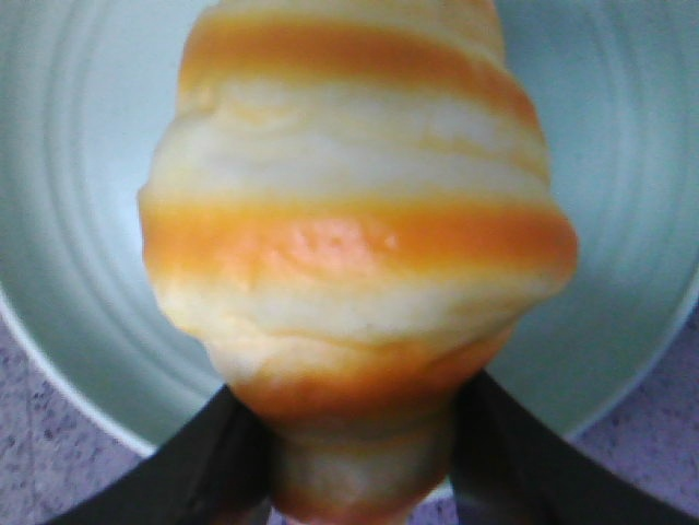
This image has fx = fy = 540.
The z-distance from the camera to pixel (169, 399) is 155 millimetres.
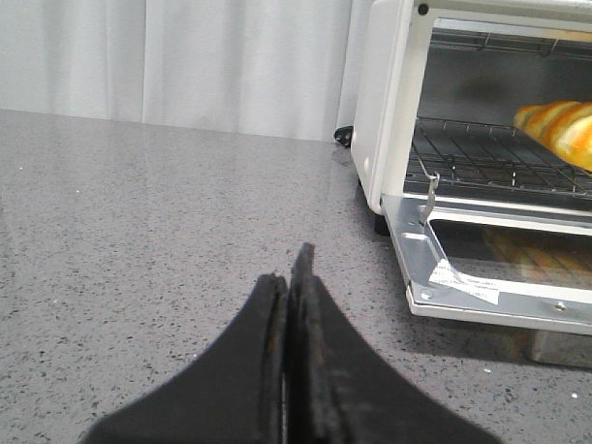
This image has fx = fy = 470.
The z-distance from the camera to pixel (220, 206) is 463 millimetres.
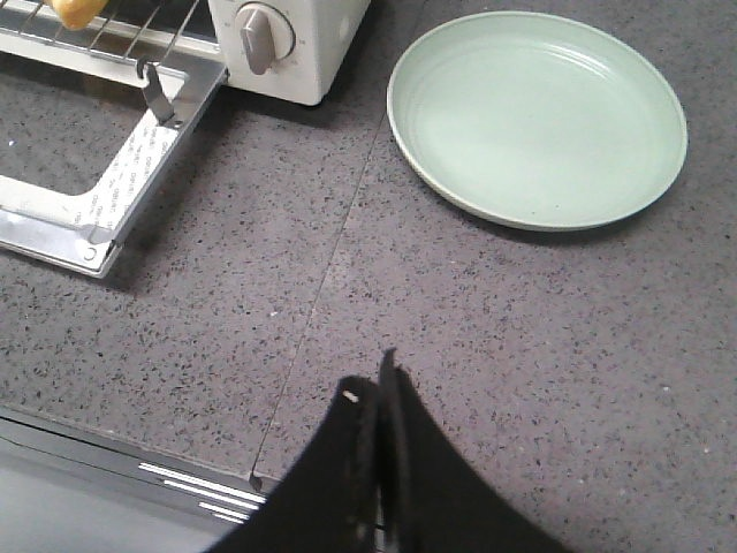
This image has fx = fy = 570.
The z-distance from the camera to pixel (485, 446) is 292 millimetres.
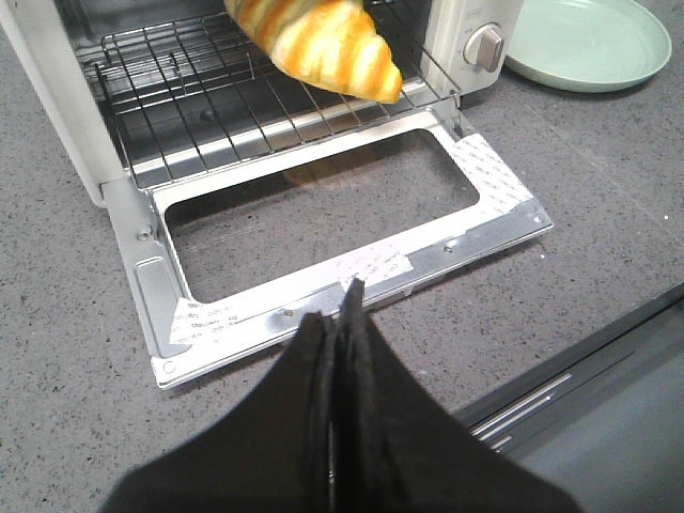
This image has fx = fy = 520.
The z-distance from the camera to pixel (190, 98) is 441 millimetres.
